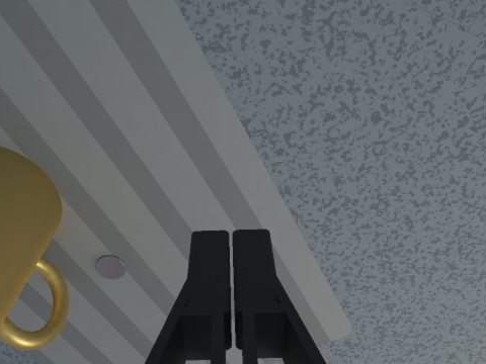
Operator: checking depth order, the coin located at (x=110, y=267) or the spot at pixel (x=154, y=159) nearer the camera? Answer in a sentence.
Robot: Comparing the coin located at (x=110, y=267) with the spot at pixel (x=154, y=159), the nearer to the camera is the spot at pixel (x=154, y=159).
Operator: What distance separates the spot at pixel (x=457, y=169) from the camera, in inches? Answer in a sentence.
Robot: From where the picture was taken, the spot at pixel (x=457, y=169) is about 10.5 in away.
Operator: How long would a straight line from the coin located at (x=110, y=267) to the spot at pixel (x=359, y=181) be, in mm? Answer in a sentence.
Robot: The distance of the coin located at (x=110, y=267) from the spot at pixel (x=359, y=181) is about 184 mm.
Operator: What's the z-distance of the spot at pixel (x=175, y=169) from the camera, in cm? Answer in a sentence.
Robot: The depth of the spot at pixel (x=175, y=169) is 25.8 cm.
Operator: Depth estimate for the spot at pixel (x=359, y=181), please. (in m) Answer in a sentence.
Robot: From the lens, the spot at pixel (x=359, y=181) is about 0.268 m away.
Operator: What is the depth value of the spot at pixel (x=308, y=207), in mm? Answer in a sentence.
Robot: Along the camera's viewing axis, the spot at pixel (x=308, y=207) is 278 mm out.
